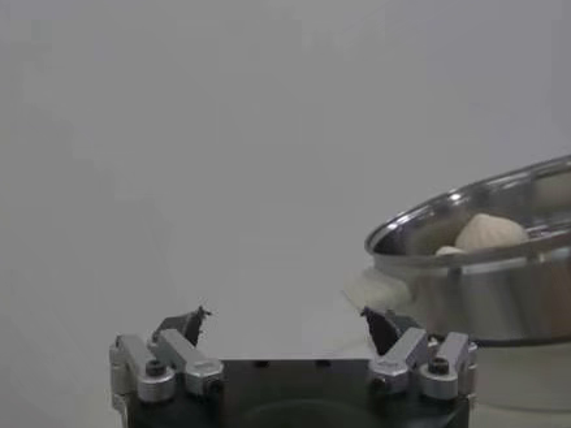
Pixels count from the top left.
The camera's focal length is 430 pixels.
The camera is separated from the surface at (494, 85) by 72.9 centimetres.
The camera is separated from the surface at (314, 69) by 66.3 centimetres.
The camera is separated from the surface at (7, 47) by 56.9 centimetres.
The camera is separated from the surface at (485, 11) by 71.8 centimetres.
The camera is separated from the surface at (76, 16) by 58.5 centimetres.
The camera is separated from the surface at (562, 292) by 28.5 centimetres.
